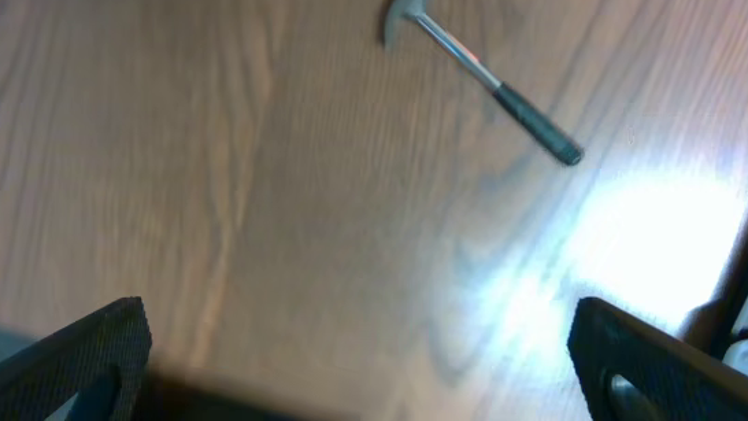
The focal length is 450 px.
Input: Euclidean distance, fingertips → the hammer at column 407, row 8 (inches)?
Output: The separation between the fingertips and the hammer at column 407, row 8 measures 11.2 in.
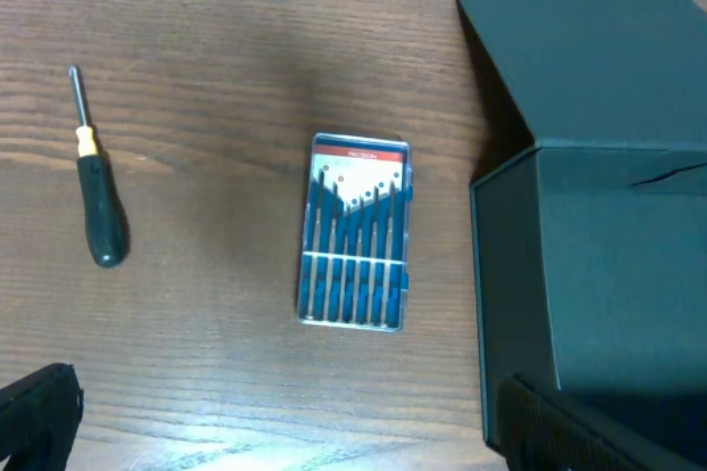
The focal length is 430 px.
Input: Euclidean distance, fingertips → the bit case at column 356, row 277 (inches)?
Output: The separation between the fingertips and the bit case at column 356, row 277 measures 7.9 in.
